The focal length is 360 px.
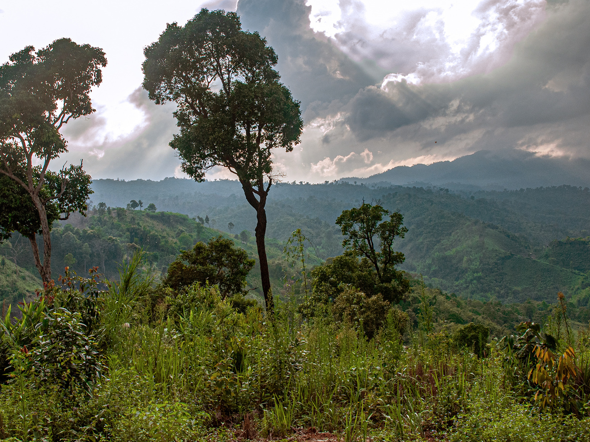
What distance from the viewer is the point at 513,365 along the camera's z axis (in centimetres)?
383

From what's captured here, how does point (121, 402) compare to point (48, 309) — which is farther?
point (48, 309)

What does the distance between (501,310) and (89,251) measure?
260 ft

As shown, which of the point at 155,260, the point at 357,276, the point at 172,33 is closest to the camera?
the point at 172,33

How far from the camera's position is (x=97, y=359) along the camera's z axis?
359cm

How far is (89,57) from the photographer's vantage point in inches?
678

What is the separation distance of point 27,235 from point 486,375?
19980mm

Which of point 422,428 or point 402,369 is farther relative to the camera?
point 402,369

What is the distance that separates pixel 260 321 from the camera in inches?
218

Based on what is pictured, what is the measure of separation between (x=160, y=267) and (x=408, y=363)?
2876 inches

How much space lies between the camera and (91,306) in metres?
4.35

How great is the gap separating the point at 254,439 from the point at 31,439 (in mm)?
1787

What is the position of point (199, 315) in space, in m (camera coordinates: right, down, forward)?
(-1.57, 1.55, 5.84)

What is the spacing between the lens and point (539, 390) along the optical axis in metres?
3.25

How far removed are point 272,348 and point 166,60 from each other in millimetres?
12802

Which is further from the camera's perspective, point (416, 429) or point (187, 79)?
point (187, 79)

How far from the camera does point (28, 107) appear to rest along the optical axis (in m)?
15.5

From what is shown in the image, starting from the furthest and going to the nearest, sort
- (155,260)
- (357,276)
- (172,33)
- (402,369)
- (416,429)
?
(155,260), (357,276), (172,33), (402,369), (416,429)

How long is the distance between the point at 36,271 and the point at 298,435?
81766 mm

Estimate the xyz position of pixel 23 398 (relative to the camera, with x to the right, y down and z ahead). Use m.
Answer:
(-2.22, 1.46, 2.88)

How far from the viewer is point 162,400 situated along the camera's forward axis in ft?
11.4

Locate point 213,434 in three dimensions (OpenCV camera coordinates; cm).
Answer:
(-74, 194, 323)

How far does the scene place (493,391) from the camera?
351cm
